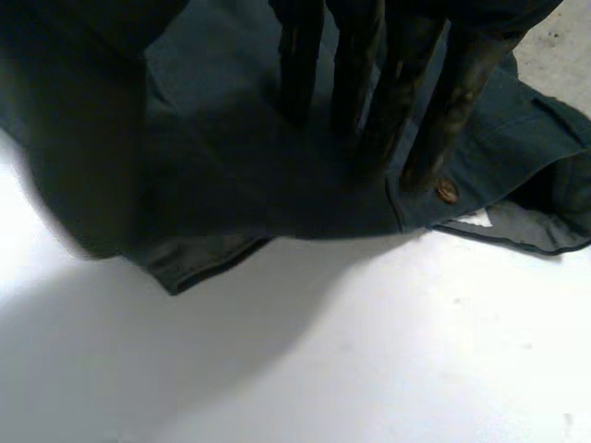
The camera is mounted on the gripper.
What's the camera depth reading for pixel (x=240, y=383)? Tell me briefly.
About 128mm.

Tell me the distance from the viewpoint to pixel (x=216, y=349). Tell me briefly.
Somewhere near 131mm.

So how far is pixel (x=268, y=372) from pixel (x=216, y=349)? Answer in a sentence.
They're about 21mm apart.

